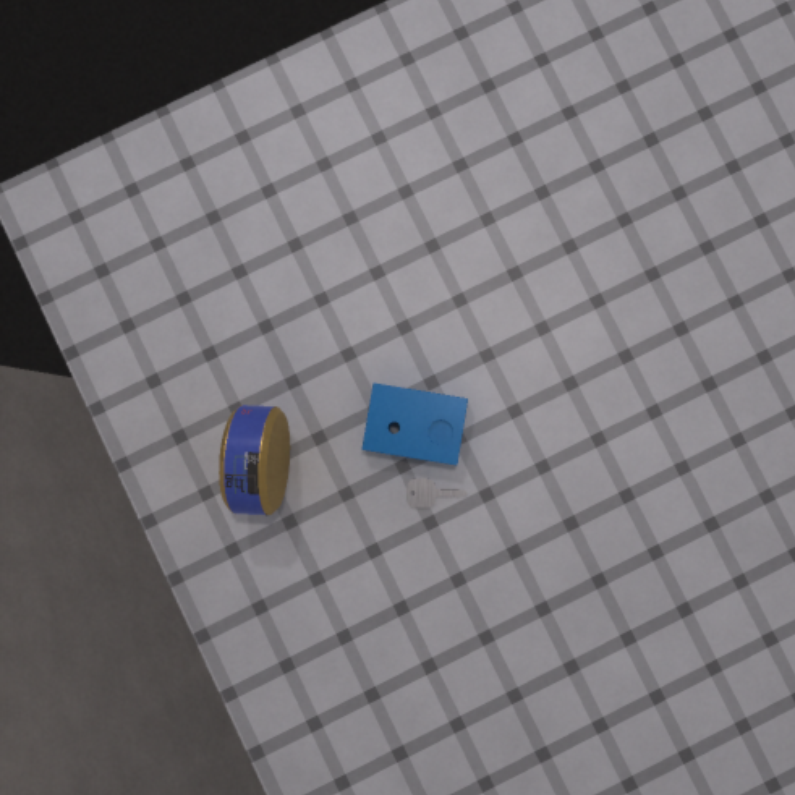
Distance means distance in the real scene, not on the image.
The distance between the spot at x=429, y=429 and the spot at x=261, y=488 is 0.144 m.
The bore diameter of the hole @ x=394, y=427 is 0.010 m.
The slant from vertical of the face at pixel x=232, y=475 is 75 degrees.
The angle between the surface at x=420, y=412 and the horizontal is 0 degrees.
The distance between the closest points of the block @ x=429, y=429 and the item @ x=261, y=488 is 0.062 m.
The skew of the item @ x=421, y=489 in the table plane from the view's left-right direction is 1 degree.
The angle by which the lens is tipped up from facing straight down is 6 degrees.
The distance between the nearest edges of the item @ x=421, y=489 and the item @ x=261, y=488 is 0.099 m.
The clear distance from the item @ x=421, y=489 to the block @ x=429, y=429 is 0.016 m.
